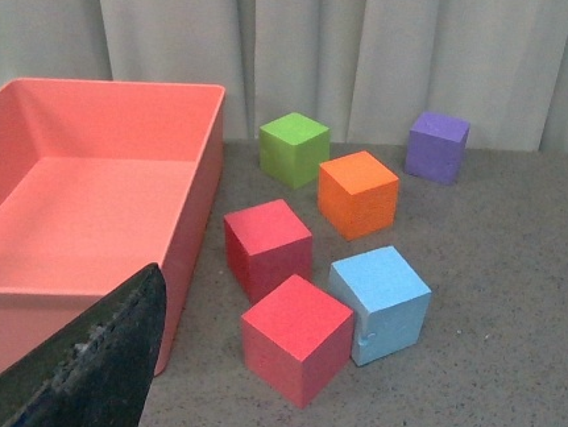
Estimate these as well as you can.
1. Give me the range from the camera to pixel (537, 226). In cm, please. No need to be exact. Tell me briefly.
Along the camera's viewing axis, pixel (537, 226) is 57 centimetres out.
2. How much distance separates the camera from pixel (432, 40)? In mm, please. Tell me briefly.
From the lens, pixel (432, 40) is about 613 millimetres away.
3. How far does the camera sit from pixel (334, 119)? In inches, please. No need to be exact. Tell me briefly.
In this image, the depth of pixel (334, 119) is roughly 28 inches.
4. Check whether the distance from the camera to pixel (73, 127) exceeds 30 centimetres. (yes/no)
Yes
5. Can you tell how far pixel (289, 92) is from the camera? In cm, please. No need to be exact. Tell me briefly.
Pixel (289, 92) is at a depth of 67 centimetres.
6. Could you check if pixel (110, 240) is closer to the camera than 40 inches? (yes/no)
Yes
